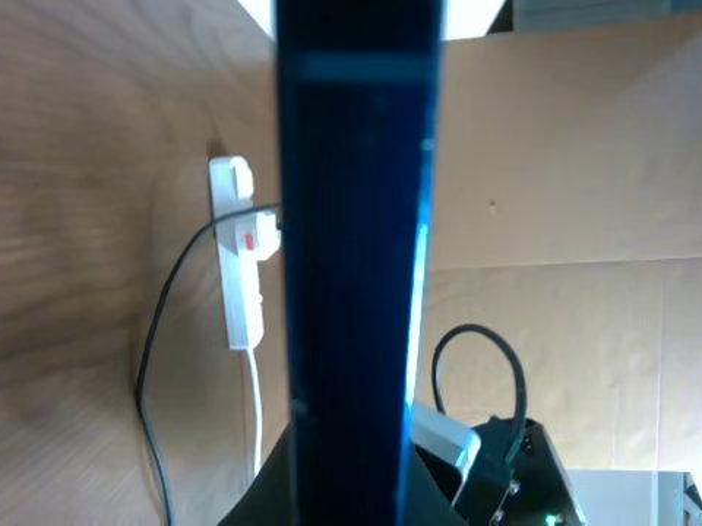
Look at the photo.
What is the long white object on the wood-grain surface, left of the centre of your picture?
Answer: It is a power strip with plugs in it.
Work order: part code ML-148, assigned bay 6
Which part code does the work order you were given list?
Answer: The work order lists part code ML-148.
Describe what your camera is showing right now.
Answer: A dark, glossy vertical bar fills the middle of the view, in front of a wood-grain surface on the left and plain tan panels on the right. A white power strip with plugs and cables is on the wood-grain surface, and a black device with a looped black cable is at the lower right.
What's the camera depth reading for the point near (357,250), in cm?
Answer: About 4.7 cm.
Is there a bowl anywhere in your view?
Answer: No, there is no bowl in view.
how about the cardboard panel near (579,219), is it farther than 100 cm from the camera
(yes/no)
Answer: No.
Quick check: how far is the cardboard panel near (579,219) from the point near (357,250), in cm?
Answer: About 87.2 cm.
